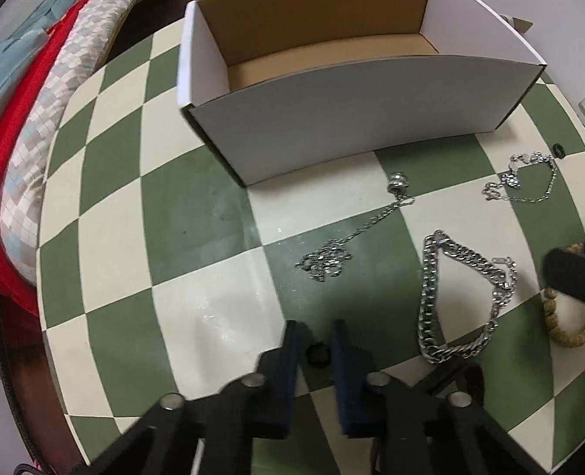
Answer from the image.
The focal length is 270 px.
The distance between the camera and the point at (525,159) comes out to 13.0 cm.
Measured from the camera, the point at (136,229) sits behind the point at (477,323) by 4.4 cm.
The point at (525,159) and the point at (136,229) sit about 27.3 cm from each other.
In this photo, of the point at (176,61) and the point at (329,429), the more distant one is the point at (176,61).
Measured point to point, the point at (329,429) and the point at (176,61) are 31.4 cm apart.
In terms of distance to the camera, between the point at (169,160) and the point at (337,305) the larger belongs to the point at (169,160).
